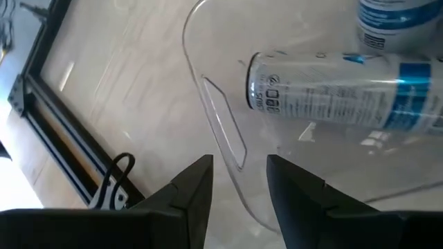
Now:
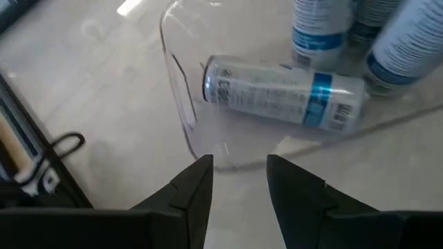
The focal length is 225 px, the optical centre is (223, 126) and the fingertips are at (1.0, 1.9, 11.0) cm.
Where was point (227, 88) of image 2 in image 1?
[276, 97]
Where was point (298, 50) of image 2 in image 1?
[367, 30]
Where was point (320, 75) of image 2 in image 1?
[410, 65]
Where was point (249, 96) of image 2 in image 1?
[306, 103]
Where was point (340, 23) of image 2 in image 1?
out of view
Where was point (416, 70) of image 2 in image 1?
out of view
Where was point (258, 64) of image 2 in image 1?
[313, 60]
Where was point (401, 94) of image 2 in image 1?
out of view
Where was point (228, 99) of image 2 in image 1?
[278, 109]
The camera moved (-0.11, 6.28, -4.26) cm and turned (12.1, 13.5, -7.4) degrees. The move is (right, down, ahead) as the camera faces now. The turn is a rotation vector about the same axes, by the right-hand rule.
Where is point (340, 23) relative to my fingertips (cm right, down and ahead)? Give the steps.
Same point in image 1: out of view, so can't triangulate
Estimated depth ≈ 19.2 cm
Right of the camera ≈ 10.1 cm
Down from the camera ≈ -9.0 cm
Offset = (right, down, depth) - fingertips = (10.1, -9.0, 19.2) - (1.0, 1.9, 11.0) = (9.1, -10.9, 8.2) cm
Would closing now pinch that exact spot? no
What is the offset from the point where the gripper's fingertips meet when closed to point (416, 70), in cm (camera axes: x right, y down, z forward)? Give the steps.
Same point in image 1: out of view, so can't triangulate
Estimated depth ≈ 19.2 cm
Right of the camera ≈ 16.7 cm
Down from the camera ≈ -4.8 cm
Offset = (right, down, depth) - fingertips = (16.7, -4.8, 19.2) - (1.0, 1.9, 11.0) = (15.7, -6.7, 8.2) cm
Would closing now pinch that exact spot? no
